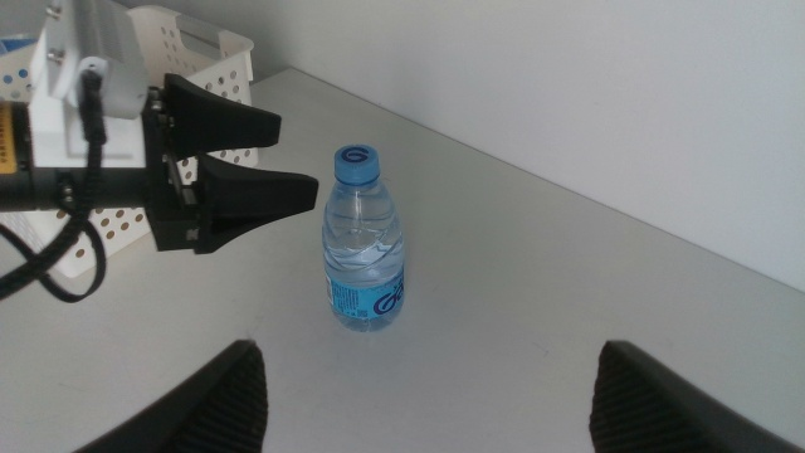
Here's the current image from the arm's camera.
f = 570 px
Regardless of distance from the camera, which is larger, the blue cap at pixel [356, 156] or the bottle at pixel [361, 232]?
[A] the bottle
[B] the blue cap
[A] the bottle
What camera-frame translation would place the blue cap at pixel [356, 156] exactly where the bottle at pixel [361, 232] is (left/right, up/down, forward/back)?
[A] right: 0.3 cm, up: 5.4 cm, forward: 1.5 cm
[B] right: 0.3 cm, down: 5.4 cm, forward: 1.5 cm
[B] right: 0.3 cm, down: 5.4 cm, forward: 1.5 cm
